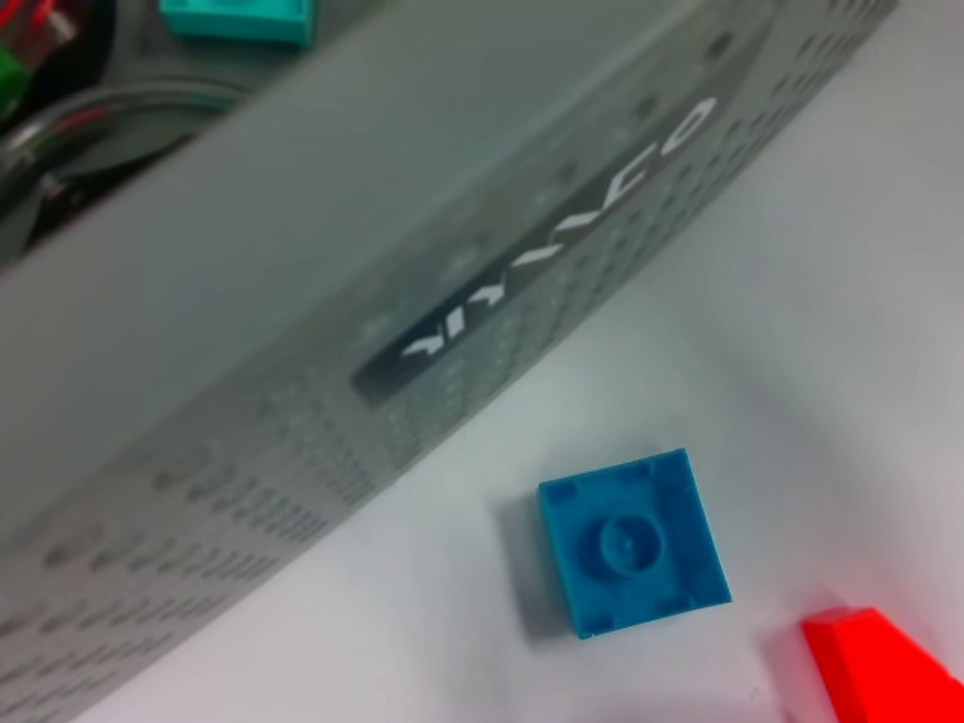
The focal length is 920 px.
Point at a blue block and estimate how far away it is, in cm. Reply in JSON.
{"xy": [633, 544], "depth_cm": 18.6}
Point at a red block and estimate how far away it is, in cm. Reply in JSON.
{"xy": [881, 663], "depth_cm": 17.7}
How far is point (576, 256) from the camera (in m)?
0.121
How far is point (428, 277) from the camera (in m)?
0.079
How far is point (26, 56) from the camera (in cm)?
17.5
